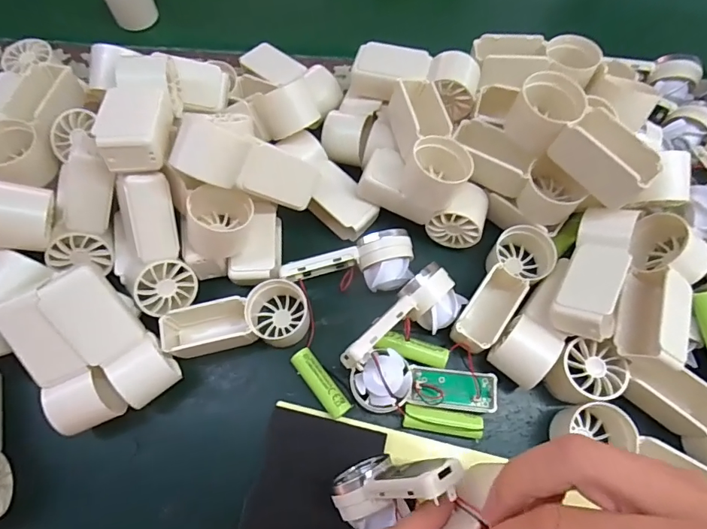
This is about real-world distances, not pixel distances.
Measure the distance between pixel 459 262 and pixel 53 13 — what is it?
70.3 cm

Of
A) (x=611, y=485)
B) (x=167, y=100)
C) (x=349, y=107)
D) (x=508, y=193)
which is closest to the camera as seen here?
(x=611, y=485)

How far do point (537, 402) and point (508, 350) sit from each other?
0.170ft

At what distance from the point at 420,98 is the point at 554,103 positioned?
0.297 ft

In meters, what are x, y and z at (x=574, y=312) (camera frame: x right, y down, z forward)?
(0.130, 0.029, 0.263)

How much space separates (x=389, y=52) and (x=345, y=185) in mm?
108

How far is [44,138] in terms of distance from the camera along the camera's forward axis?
0.308 m

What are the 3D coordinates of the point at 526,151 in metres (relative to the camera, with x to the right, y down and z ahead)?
(0.115, -0.075, 0.297)

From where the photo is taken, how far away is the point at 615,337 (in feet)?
0.878

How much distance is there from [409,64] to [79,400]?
316 mm

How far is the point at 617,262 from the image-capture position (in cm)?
27.0

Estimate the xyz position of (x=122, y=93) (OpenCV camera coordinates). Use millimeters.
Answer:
(-144, -107, 277)

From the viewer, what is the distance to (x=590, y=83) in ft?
1.128

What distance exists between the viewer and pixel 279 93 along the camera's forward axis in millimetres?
315

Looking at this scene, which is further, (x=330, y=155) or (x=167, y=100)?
(x=330, y=155)

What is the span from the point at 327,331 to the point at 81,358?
0.497 feet

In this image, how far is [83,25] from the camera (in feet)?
2.165

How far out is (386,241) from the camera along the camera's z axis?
30.8 centimetres

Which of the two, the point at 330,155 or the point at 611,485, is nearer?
the point at 611,485

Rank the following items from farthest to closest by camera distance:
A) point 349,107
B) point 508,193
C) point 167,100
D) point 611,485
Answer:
point 349,107 > point 508,193 > point 167,100 > point 611,485

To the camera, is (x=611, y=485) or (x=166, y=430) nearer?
(x=611, y=485)

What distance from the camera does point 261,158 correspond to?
28.3 cm

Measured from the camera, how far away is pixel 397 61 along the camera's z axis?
1.095 feet
